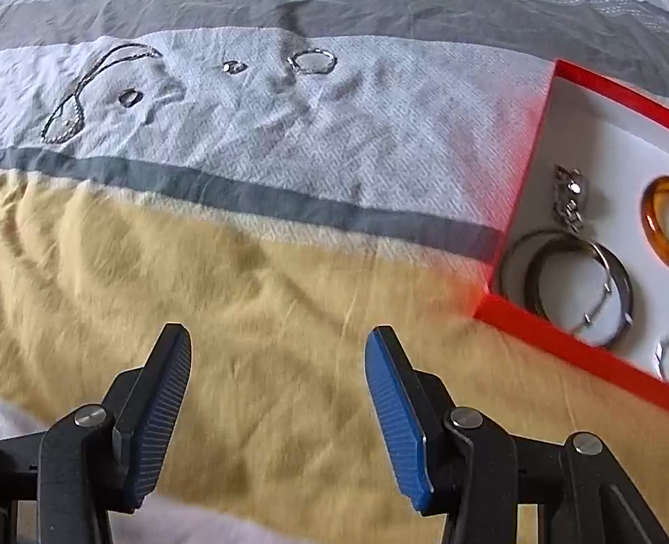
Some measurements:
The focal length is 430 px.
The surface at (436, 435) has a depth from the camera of 3.0 in.
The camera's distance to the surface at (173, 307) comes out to 9.0 in.
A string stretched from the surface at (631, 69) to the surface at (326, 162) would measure 12.7 in.
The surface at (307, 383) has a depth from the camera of 8.2 in.
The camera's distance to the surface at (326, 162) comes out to 11.0 in.
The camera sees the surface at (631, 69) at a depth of 12.1 in.
